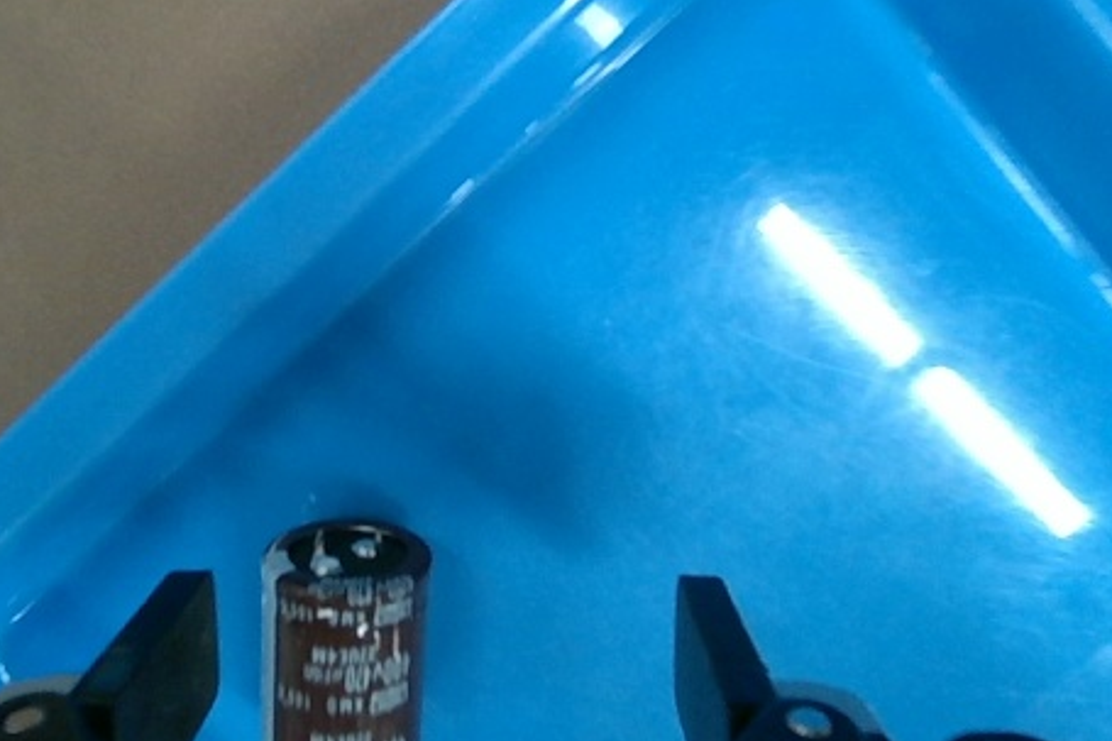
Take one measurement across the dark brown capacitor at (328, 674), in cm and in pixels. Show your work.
Actual span ≈ 2.6 cm
Edges: (265, 674), (421, 674)
Span in pixels = 421 - 265 = 156 px
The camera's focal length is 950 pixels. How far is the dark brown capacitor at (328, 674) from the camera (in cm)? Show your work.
Distance from the camera = focal length * actual span / span in pixels = 950 * 2.6 / 156 = 15.8 cm
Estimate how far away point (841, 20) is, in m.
0.162
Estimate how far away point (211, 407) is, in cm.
16.4
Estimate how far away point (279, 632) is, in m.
0.158
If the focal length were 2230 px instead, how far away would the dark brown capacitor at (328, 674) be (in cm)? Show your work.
Distance from the camera = focal length * actual span / span in pixels = 2230 * 2.6 / 156 = 37.2 cm
